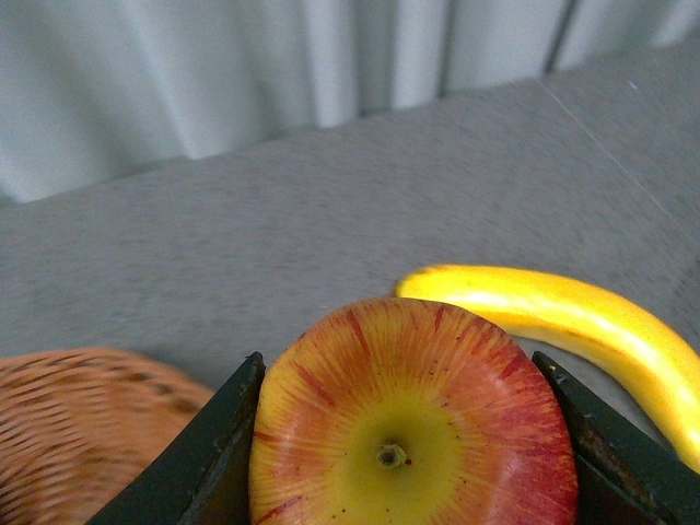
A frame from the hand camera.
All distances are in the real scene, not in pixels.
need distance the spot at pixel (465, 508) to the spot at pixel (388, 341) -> 2.9 centimetres
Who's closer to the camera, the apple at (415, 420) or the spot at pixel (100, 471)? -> The apple at (415, 420)
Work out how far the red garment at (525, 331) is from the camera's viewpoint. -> Red garment not visible
